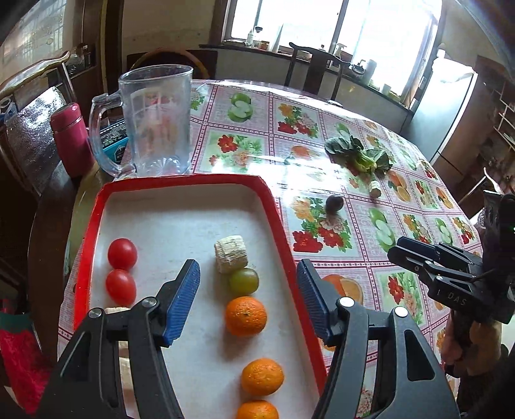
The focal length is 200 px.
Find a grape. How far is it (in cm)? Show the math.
Location: (244, 279)
Edges: (229, 287), (259, 277)
Apparent size = √((259 - 229)² + (287 - 277)²) = 32 px
Physical size ≈ 2.8 cm
Distance = focal length × physical size / apparent size = 200 × 2.8 / 32 = 17.5 cm
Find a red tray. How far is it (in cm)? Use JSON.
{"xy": [274, 206], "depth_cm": 22.1}
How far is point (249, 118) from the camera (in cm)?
35.6
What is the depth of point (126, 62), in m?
1.074
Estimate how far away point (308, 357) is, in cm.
13.9
